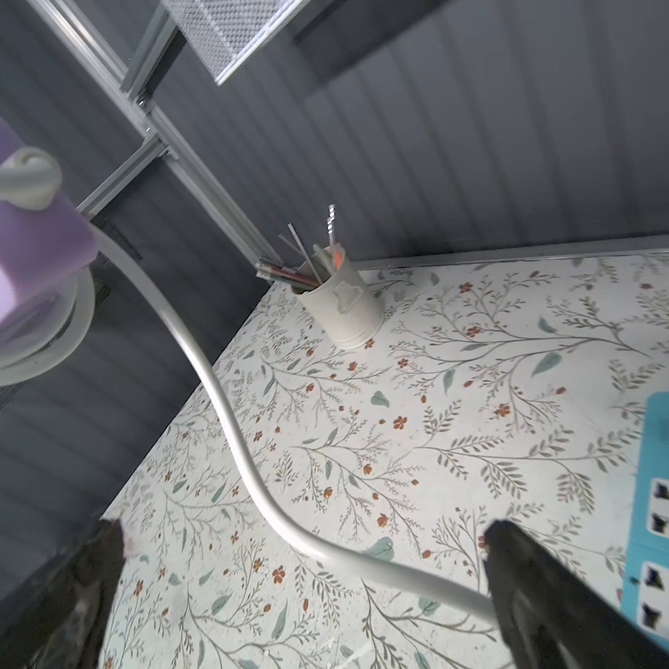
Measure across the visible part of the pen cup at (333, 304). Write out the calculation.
Actual span ≈ 8.2 cm
Endpoints: (315, 320), (363, 281)
Span in the image = √((363 - 315)² + (320 - 281)²) = 62 px
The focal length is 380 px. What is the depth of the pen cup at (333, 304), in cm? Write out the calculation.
Depth = focal length · actual span / span in the image = 380 · 8.2 / 62 = 50.3 cm
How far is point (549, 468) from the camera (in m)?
0.304
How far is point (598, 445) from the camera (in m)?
0.292
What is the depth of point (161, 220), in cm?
80.8
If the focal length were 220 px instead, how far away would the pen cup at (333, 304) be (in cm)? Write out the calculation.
Depth = focal length · actual span / span in the image = 220 · 8.2 / 62 = 29.1 cm
